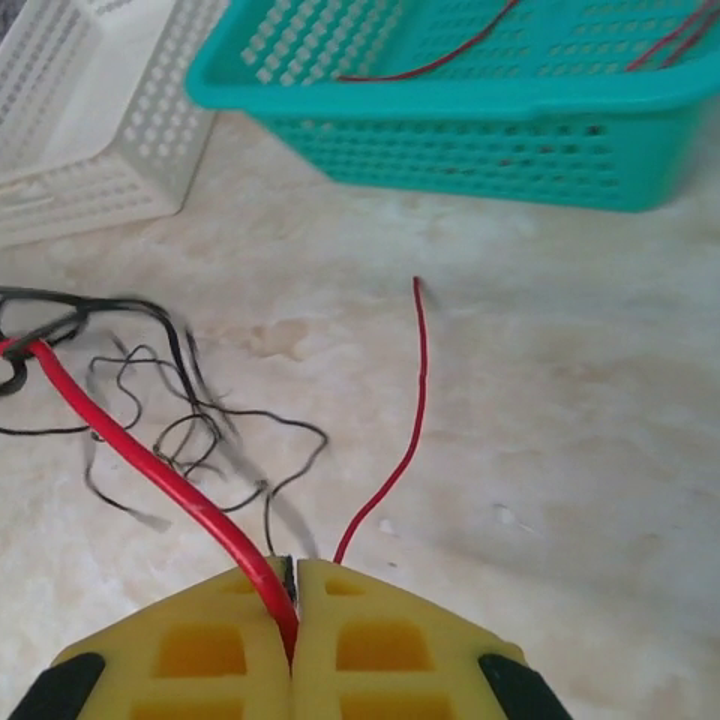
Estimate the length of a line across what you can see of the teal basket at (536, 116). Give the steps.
True span ≈ 21.2 cm
Edges: (204, 105), (702, 105)
Apparent span = 702 − 204 = 498 px
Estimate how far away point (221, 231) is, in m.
0.412
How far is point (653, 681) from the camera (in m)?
0.195
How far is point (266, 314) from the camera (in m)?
0.356
